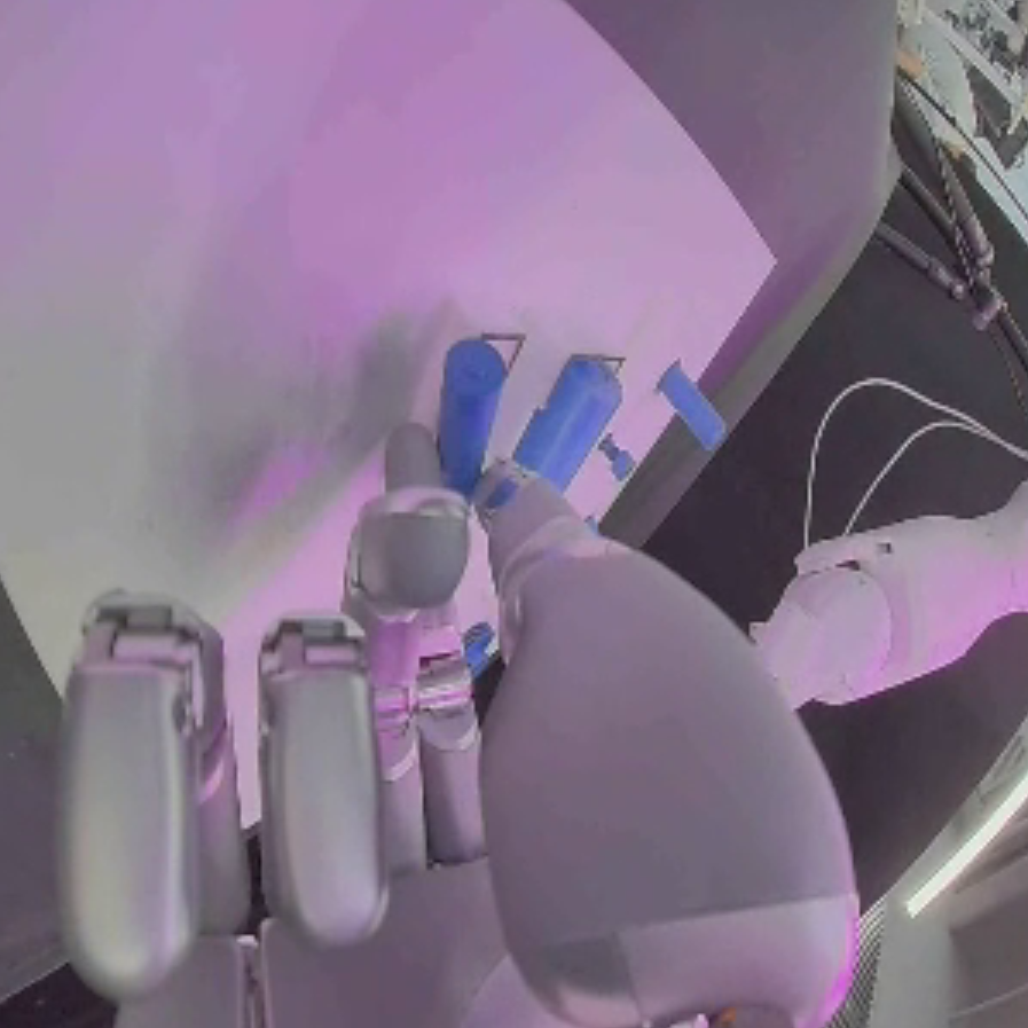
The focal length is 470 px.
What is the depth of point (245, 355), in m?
0.08
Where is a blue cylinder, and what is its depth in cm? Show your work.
Location: (565, 431)
Edges: (545, 403), (597, 435)
Span in pixels = sqrt((597 - 545)**2 + (435 - 403)**2) = 61 px
Real span ~ 2.0 cm
Distance from the camera = focal length * real span / span in pixels = 470 * 2.0 / 61 = 15.4 cm
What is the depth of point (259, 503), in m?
0.12
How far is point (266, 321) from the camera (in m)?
0.08
